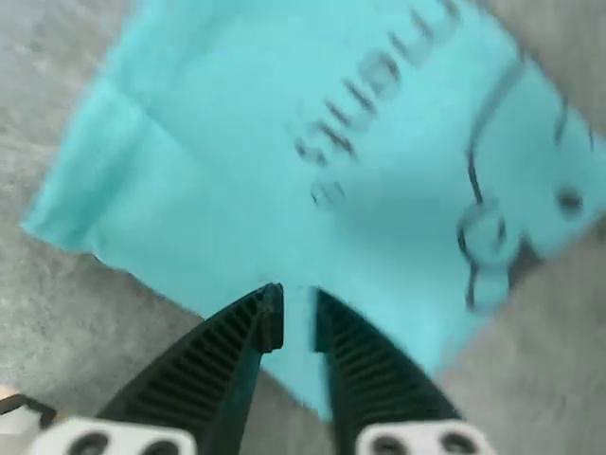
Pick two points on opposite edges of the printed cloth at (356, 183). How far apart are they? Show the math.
Actual size ~ 17.3 cm
Endpoints: (122, 36), (509, 280)
Size in the image = sqrt((509 - 122)**2 + (280 - 36)**2) = 457 px
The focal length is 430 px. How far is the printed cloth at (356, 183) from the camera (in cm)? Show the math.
Depth = focal length * actual size / size in the image = 430 * 17.3 / 457 = 16.3 cm
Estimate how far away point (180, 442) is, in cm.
7.0
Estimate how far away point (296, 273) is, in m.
0.17
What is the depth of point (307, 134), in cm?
15.9
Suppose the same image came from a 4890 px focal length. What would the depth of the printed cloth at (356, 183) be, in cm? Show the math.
Depth = focal length * actual size / size in the image = 4890 * 17.3 / 457 = 185.1 cm
